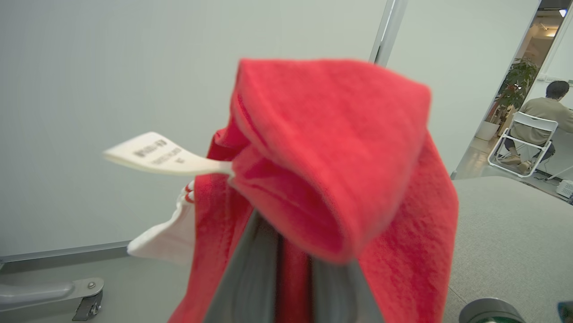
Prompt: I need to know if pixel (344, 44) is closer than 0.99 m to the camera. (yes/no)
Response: Yes

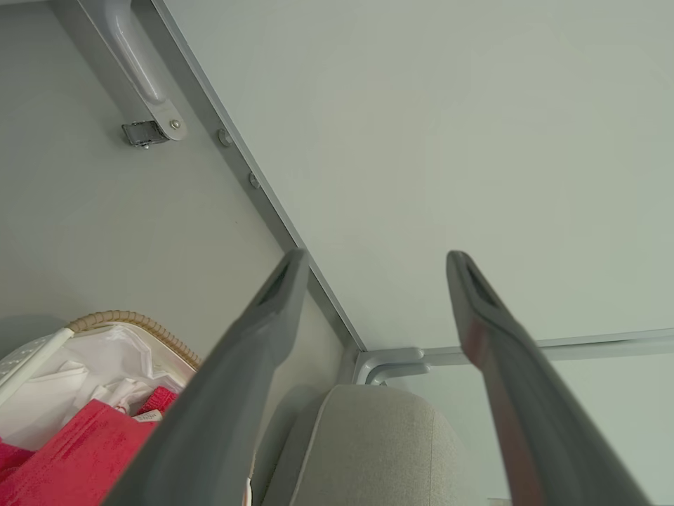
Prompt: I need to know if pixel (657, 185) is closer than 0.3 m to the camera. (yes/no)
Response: No

